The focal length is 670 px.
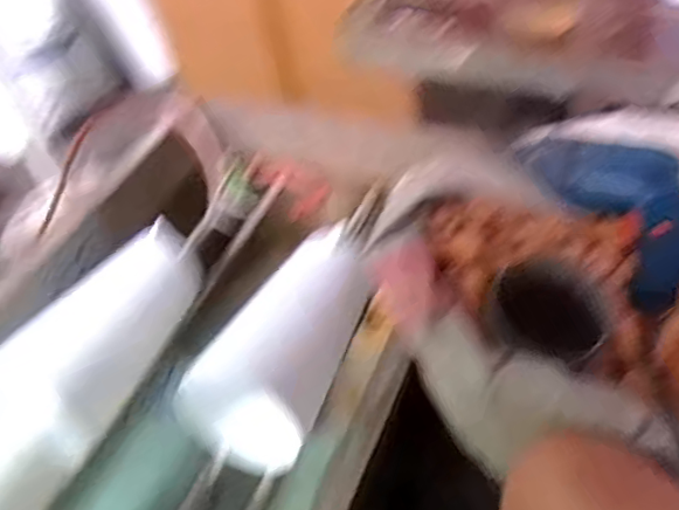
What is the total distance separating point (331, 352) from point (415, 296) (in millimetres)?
220

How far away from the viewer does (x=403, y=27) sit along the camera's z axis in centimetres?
80.5

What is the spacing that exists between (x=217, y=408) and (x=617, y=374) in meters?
0.392

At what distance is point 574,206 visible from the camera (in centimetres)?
66.4

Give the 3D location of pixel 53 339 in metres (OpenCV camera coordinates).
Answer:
(-0.293, 0.087, 0.708)

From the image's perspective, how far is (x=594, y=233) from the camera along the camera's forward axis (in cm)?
66.5

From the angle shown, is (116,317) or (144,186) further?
(144,186)

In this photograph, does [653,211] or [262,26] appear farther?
[262,26]

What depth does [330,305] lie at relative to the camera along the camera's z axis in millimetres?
793

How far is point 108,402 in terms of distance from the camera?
0.706m

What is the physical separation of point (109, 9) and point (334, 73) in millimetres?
959

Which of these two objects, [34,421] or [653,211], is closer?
[653,211]

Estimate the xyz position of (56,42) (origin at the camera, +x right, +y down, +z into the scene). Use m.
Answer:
(-0.770, -0.580, 1.892)

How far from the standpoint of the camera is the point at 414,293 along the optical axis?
23.60 inches

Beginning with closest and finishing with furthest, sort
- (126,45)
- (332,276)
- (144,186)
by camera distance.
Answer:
(332,276) → (144,186) → (126,45)

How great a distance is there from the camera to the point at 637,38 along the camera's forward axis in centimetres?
79.3

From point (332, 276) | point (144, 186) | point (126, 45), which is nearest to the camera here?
point (332, 276)

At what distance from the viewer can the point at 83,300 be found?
0.721 metres

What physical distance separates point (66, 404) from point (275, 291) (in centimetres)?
23.8

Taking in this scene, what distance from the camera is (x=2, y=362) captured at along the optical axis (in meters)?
0.689

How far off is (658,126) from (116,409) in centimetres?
63.0

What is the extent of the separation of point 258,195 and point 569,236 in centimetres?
46.6

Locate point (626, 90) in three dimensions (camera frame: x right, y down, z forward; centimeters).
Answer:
(34.5, -19.7, 78.5)
